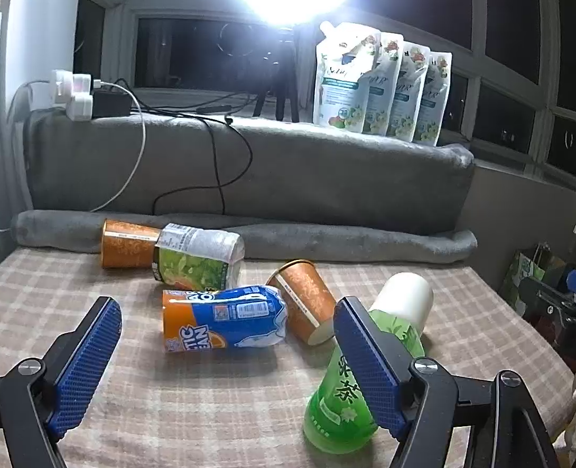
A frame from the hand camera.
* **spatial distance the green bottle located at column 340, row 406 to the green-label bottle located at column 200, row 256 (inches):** 8.9
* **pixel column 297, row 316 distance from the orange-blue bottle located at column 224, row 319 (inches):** 3.3
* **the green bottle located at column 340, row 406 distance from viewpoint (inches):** 8.3
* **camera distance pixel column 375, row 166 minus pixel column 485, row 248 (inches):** -6.2
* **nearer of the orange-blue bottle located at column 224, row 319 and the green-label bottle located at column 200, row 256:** orange-blue bottle
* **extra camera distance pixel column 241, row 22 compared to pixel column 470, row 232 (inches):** 17.1
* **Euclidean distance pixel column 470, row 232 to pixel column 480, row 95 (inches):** 46.5
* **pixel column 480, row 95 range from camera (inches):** 52.6
